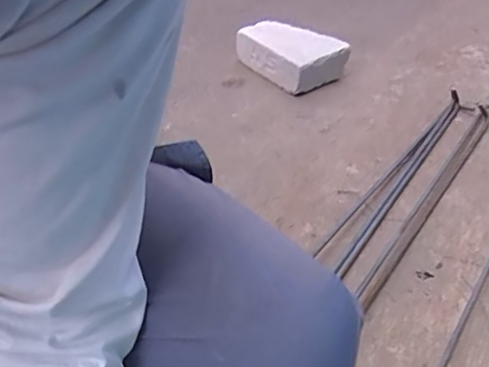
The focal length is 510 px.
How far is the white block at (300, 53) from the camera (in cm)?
114.2
